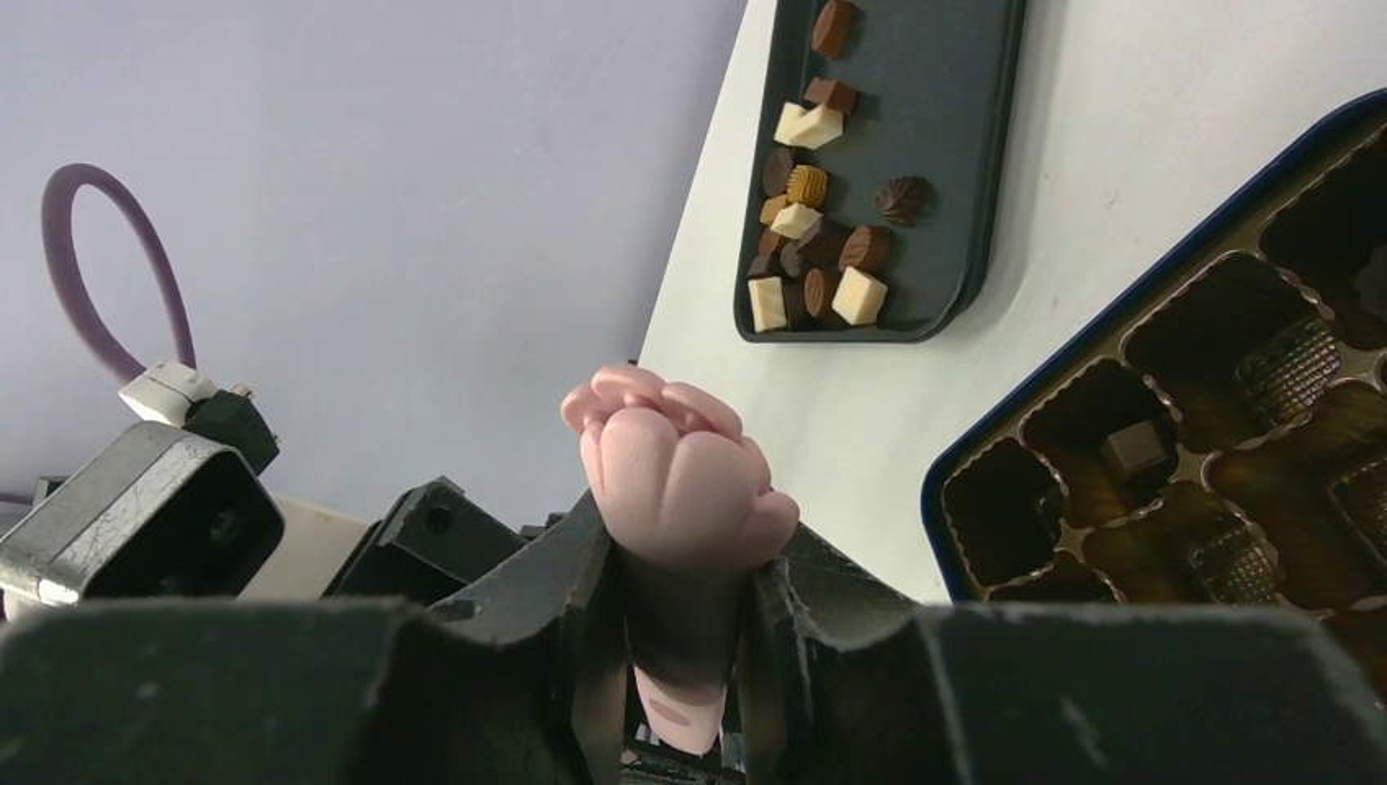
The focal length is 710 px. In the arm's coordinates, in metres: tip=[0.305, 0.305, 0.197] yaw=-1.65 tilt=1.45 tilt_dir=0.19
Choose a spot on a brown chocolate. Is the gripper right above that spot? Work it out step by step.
Brown chocolate: pixel (864, 254)
Going straight down, the gripper lands at: (1167, 534)
Gap right in the image ≈ -0.135 m
Gap up in the image ≈ 0.184 m
Image right, in the arm's axes = (cos(yaw), sin(yaw)) = (cos(-1.65), sin(-1.65)) = (-0.079, -0.997)
Image up, in the arm's axes = (-sin(yaw), cos(yaw)) = (0.997, -0.079)
Move = gap right × image right + gap up × image up = -0.135 × (-0.079, -0.997) + 0.184 × (0.997, -0.079) = (0.194, 0.120) m
Target = tip + move = (0.305, 0.305) + (0.194, 0.120) = (0.499, 0.425) m
Distance to move = √(0.194² + 0.120²) = 0.228 m
Lined up (within 0.02 m)? 0.228 ≥ 0.02, so no
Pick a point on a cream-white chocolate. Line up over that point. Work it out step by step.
Cream-white chocolate: pixel (767, 295)
Going straight down, the gripper lands at: (1167, 534)
Gap right in the image ≈ -0.218 m
Gap up in the image ≈ 0.198 m
Image right, in the arm's axes = (cos(yaw), sin(yaw)) = (cos(-1.65), sin(-1.65)) = (-0.079, -0.997)
Image up, in the arm's axes = (-sin(yaw), cos(yaw)) = (0.997, -0.079)
Move = gap right × image right + gap up × image up = -0.218 × (-0.079, -0.997) + 0.198 × (0.997, -0.079) = (0.215, 0.202) m
Target = tip + move = (0.305, 0.305) + (0.215, 0.202) = (0.520, 0.507) m
Distance to move = √(0.215² + 0.202²) = 0.295 m
Already lined up (within 0.02 m)? 0.295 ≥ 0.02, so no
